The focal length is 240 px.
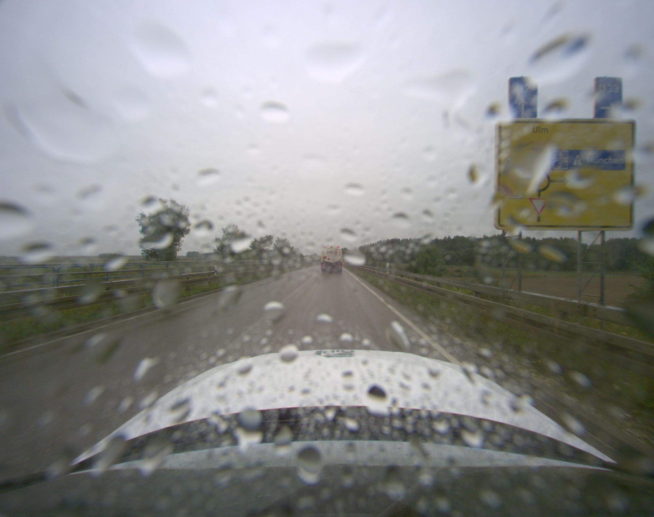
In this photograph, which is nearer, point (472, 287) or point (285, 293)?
point (472, 287)

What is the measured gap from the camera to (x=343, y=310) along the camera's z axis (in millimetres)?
7150

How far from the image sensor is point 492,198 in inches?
222

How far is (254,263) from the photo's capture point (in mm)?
31595

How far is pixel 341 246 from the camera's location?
90.2 feet

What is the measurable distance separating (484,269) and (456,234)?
3.31 feet

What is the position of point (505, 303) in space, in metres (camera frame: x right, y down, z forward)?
(2.84, 0.75, 4.01)

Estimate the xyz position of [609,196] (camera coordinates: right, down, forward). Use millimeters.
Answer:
(6041, -1309, 5313)

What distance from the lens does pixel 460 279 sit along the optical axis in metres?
5.97

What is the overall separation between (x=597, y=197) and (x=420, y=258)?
1708 cm

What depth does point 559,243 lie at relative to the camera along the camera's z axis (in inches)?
221

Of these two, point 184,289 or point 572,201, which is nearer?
point 572,201

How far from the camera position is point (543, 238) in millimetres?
5598

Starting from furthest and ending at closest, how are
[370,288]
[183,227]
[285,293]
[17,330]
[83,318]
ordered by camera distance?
[183,227], [370,288], [285,293], [83,318], [17,330]

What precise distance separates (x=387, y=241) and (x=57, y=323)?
12.3m

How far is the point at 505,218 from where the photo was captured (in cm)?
535

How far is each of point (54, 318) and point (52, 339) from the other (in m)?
0.60

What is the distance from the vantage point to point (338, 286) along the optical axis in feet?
89.5

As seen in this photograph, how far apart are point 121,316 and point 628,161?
12782 mm

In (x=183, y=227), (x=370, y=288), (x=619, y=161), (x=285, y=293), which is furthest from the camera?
(x=183, y=227)

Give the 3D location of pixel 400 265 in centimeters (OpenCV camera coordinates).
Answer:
(369, 48, 1314)

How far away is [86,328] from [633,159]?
507 inches

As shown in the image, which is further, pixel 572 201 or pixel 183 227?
pixel 183 227
